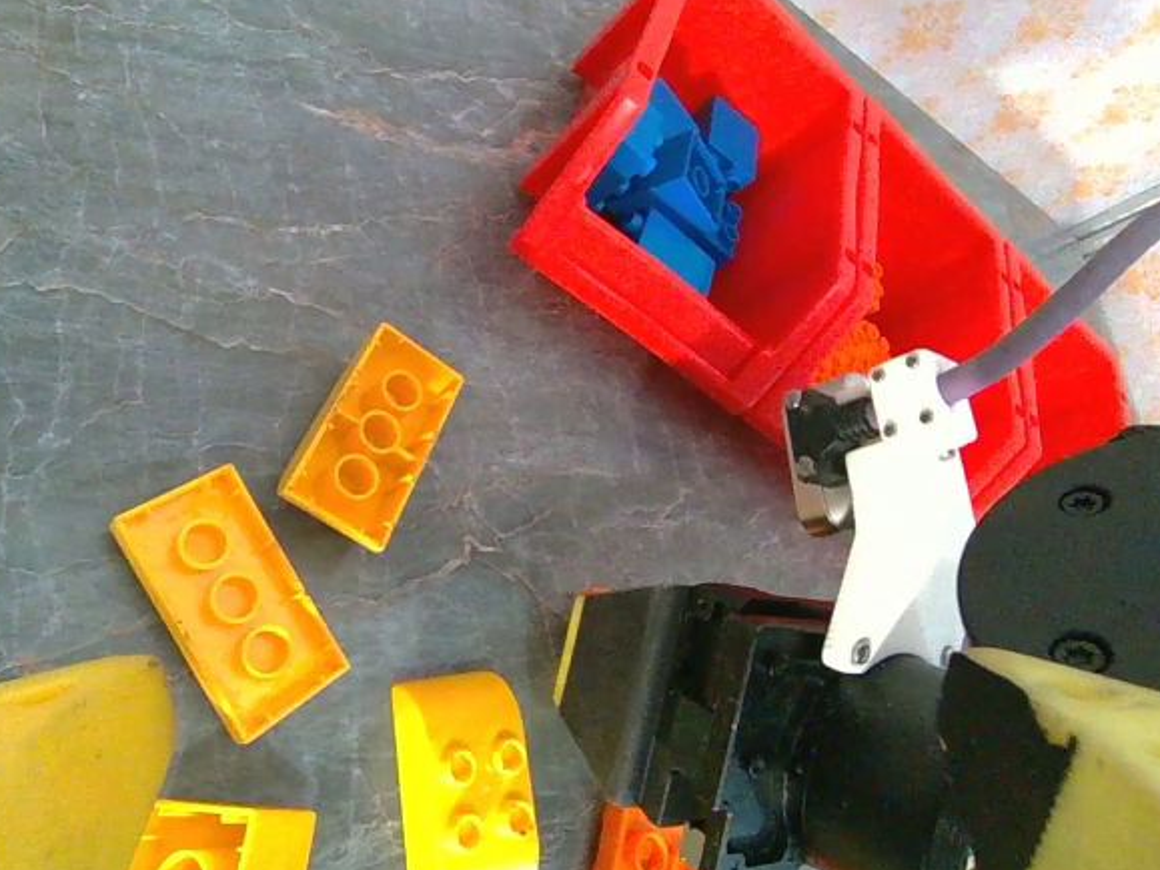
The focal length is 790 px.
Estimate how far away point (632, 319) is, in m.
0.30
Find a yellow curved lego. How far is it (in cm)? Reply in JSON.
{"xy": [459, 728], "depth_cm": 21.6}
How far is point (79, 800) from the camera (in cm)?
7.9
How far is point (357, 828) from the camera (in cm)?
20.9
